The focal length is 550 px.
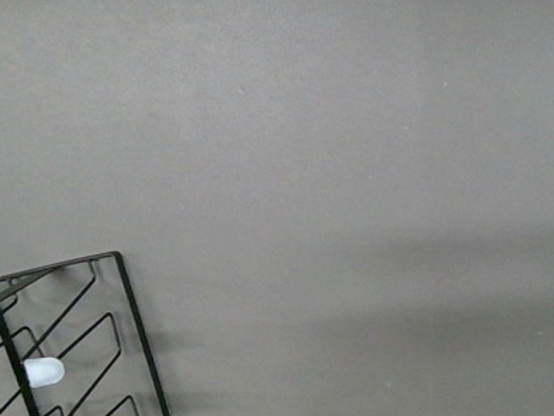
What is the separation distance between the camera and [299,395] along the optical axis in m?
0.541

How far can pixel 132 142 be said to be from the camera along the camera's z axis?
1.705 feet

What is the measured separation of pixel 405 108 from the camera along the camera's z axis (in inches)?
19.33

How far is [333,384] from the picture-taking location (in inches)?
21.10

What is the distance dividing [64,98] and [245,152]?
0.544 feet

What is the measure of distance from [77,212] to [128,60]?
14.7 centimetres

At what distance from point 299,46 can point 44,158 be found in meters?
0.252

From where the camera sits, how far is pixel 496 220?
1.630 feet

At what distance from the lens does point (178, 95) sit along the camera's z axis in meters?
0.510

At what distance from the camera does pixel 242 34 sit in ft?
1.628

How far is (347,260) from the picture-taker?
51.6 cm

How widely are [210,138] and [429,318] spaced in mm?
267

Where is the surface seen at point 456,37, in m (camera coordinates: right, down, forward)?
(0.157, -0.149, 0.478)

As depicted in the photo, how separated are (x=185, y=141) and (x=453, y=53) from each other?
25.1 centimetres

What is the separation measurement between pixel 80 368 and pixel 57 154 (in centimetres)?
21.0

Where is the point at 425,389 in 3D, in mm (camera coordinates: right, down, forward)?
(148, 182, 528)

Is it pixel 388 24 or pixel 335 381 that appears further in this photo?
pixel 335 381

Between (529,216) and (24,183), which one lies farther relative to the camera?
(24,183)

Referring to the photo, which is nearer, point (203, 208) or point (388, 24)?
point (388, 24)

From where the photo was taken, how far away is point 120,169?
0.524 metres

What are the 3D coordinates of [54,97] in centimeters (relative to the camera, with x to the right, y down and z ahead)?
(-19.5, -9.7, 52.1)
